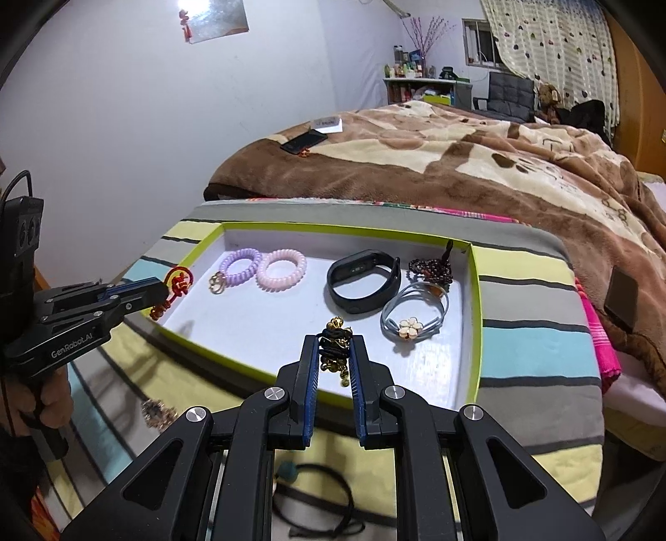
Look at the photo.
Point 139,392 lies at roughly 16.8 cm from the camera.
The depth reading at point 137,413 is 15.2 cm.
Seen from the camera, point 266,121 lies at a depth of 139.5 cm.
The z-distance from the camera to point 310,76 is 140.2 cm.
